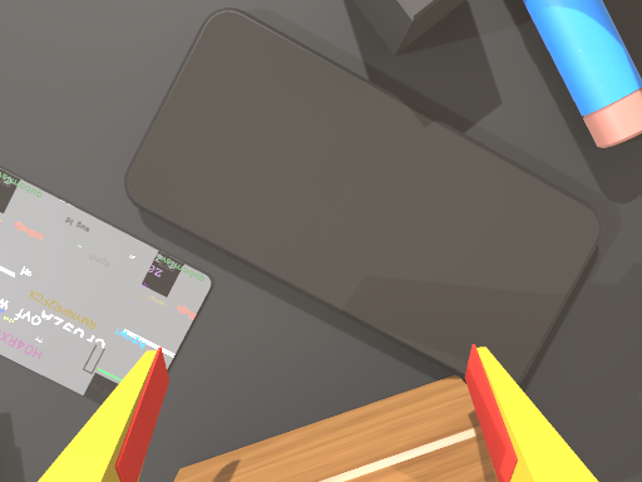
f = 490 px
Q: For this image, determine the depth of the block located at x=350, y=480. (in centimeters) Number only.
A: 12.7
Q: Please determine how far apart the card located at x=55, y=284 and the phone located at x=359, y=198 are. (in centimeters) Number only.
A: 10.2
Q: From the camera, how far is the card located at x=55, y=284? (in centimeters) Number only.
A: 16.2
